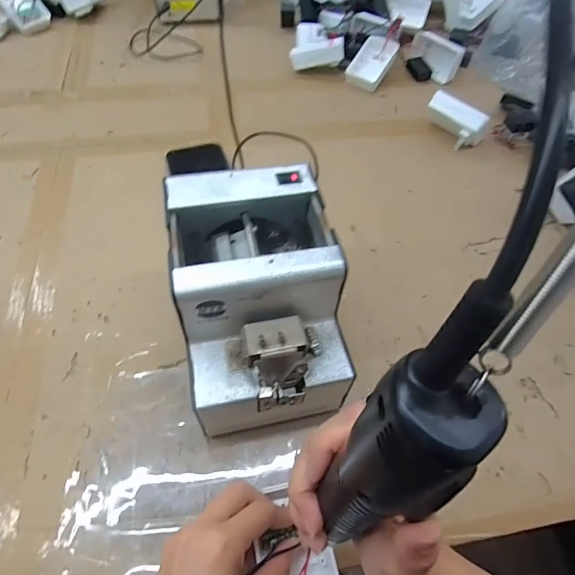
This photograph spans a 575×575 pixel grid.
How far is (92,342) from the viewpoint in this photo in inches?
15.81

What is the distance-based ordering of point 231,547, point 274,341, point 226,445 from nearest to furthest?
point 231,547 → point 274,341 → point 226,445

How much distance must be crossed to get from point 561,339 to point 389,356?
189 millimetres

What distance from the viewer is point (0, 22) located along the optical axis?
0.725 metres

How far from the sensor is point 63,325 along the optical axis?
411mm

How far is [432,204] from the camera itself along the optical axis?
541 mm

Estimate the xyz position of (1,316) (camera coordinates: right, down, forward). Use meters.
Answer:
(-0.291, 0.030, 0.413)

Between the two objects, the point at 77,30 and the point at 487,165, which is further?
the point at 77,30

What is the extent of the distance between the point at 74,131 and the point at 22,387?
0.388 meters

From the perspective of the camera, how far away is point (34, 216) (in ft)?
1.618

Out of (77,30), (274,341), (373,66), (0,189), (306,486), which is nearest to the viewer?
(306,486)

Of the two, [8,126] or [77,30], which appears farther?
[77,30]

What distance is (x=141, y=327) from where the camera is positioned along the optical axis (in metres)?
0.413

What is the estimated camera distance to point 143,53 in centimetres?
72.1

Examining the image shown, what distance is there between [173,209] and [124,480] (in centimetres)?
22.5

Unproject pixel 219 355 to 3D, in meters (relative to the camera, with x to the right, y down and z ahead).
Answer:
(-0.053, 0.053, 0.315)

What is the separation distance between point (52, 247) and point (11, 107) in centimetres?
30.5

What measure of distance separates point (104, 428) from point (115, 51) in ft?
2.179

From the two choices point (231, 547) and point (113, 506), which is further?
point (113, 506)

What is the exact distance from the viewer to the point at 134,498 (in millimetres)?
326

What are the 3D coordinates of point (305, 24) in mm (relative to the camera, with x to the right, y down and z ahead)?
(34, -495, 763)

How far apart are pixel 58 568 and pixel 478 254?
20.22 inches

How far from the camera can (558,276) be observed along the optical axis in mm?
100
